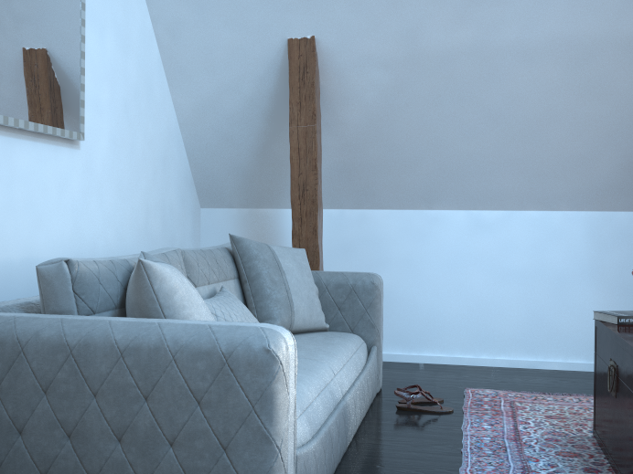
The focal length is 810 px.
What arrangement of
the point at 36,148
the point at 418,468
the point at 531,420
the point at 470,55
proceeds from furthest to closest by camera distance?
1. the point at 470,55
2. the point at 531,420
3. the point at 36,148
4. the point at 418,468

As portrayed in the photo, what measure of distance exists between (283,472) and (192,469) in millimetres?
222

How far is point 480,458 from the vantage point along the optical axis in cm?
303

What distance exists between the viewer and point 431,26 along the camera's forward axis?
4.22m

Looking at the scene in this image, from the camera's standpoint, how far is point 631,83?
4.28 metres

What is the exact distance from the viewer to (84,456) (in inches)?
79.8

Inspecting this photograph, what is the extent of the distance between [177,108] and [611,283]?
277 cm

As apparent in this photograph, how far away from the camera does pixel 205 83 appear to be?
15.3ft

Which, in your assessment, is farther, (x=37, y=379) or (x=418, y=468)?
(x=418, y=468)

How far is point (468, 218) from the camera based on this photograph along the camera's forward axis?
16.4 feet

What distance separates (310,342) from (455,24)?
1828mm

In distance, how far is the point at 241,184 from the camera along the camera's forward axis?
202 inches

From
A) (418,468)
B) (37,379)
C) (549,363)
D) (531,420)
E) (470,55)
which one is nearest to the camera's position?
(37,379)

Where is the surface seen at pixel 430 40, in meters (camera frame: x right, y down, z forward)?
(0.60, -1.03, 4.27)

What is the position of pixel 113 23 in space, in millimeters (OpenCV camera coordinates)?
(-1002, -1059, 3968)

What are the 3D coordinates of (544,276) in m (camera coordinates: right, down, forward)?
(1.37, 0.24, 4.92)

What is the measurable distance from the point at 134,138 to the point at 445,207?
194 cm

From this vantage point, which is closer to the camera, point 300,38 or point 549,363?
point 300,38

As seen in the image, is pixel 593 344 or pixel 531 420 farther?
pixel 593 344

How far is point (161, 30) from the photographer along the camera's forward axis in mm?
4463

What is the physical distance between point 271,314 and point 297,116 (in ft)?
4.16

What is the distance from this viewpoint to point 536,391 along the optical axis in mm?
4281

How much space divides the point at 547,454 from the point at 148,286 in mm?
1745
